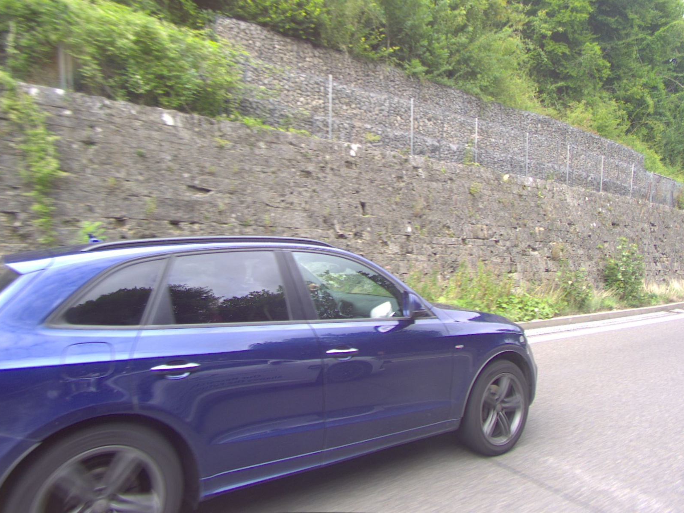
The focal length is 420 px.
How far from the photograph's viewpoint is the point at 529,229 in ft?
40.2

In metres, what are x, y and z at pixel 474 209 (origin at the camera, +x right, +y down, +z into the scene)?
(3.43, -1.16, 11.10)

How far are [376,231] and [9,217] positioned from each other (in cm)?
633

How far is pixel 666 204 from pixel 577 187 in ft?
35.4

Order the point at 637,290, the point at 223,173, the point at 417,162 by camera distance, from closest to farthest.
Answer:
the point at 223,173
the point at 417,162
the point at 637,290

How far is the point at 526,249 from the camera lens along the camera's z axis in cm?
1203

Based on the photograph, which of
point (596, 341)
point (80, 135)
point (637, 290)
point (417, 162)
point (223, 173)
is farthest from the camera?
point (637, 290)

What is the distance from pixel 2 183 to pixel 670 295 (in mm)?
19599

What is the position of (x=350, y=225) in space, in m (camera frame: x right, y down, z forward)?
(0.17, -0.62, 8.73)

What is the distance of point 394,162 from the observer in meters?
9.88

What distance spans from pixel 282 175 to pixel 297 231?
1.12 metres

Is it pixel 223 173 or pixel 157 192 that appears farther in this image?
pixel 223 173

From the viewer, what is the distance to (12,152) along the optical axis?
577 centimetres

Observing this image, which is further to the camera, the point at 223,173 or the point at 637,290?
the point at 637,290

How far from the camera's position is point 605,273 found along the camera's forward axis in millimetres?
14094

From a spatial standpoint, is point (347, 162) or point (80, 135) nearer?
point (80, 135)

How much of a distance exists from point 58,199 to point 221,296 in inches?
197

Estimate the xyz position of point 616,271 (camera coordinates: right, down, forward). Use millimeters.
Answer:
(8910, 460, 14055)

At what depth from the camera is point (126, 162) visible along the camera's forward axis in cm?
657

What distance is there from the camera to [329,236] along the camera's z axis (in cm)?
831

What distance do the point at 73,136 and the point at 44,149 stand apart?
1.59ft

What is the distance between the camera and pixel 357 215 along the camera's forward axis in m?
8.88

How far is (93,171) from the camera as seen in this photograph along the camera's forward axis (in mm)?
6237
